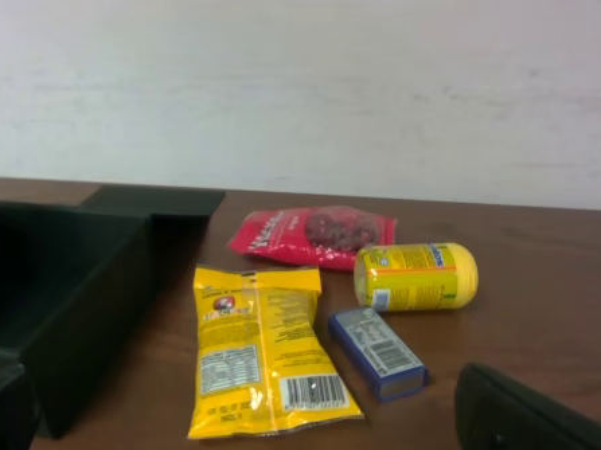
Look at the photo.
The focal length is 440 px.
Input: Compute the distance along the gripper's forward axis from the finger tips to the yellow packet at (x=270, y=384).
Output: Still 148 millimeters.
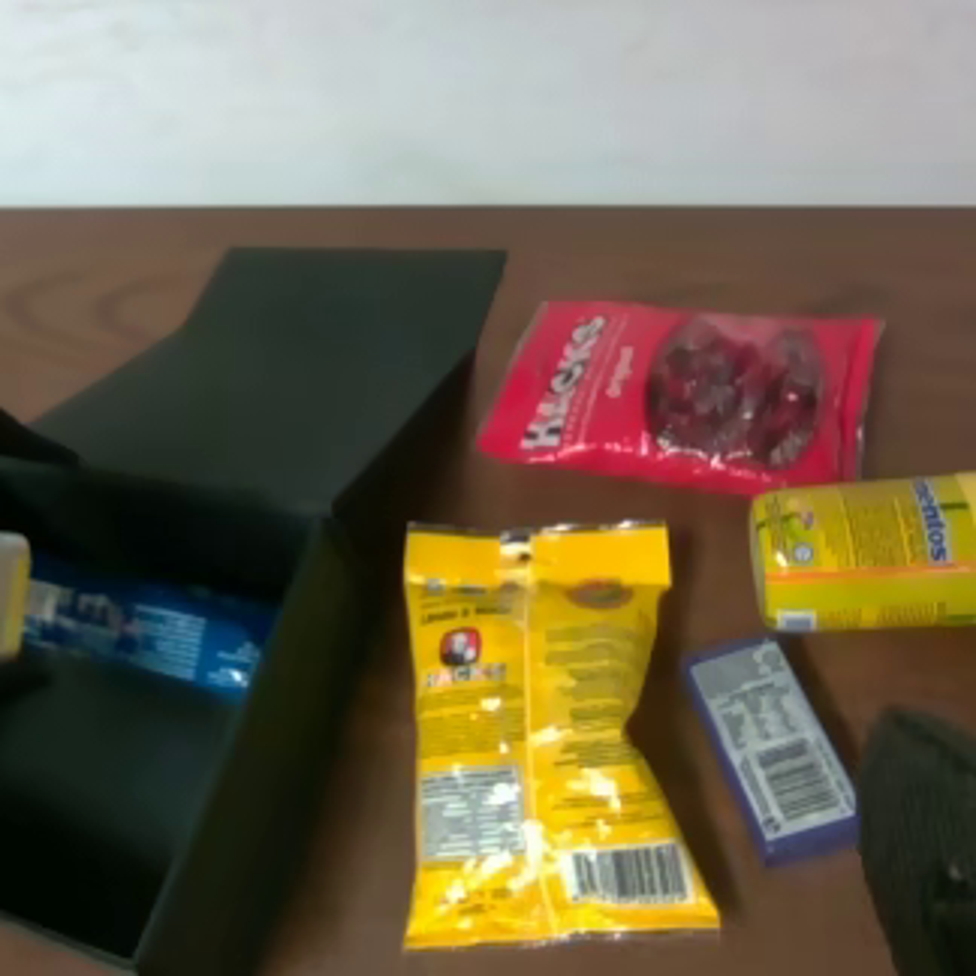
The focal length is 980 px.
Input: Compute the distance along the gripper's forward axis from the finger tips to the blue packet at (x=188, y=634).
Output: Still 287 millimeters.
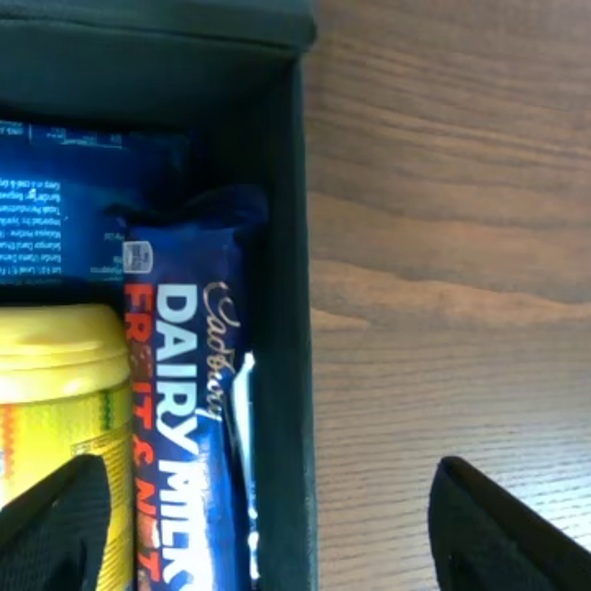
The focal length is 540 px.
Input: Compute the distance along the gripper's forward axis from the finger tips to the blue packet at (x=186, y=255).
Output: Still 52 millimeters.
